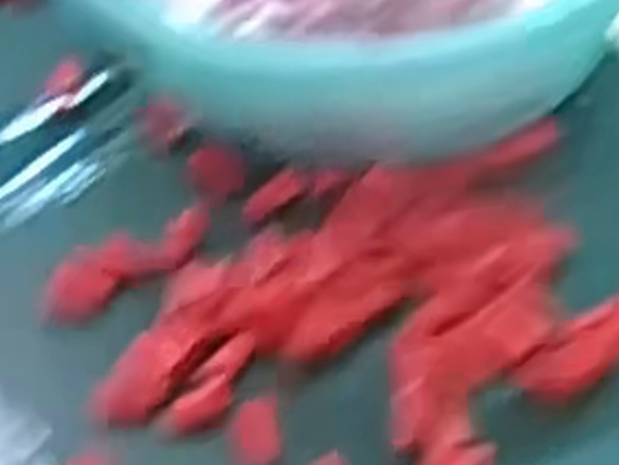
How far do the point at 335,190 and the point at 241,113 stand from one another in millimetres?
50

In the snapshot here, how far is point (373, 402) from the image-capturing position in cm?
54.1

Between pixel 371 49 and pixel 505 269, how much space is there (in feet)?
0.323

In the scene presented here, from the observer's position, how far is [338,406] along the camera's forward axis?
21.34 inches

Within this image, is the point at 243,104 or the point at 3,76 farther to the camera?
the point at 3,76

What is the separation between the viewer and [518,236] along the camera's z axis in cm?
57.7

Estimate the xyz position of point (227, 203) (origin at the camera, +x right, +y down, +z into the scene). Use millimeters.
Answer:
(-33, -11, 608)

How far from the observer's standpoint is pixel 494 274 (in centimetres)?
56.8

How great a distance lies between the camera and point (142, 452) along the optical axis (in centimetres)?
53.4

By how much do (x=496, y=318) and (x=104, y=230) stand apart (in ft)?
0.534

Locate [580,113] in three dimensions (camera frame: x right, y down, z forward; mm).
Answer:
(107, -47, 606)

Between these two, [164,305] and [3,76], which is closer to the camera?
[164,305]

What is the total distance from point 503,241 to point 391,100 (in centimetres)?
7.0

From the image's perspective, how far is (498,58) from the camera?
590mm

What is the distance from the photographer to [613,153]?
1.953 feet

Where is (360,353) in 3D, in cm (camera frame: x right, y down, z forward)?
(1.9, 4.4, 55.4)

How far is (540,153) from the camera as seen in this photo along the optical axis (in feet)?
1.960

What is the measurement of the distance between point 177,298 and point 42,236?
0.224 feet

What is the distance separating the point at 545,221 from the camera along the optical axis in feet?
1.903

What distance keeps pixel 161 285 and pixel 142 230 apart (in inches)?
1.04
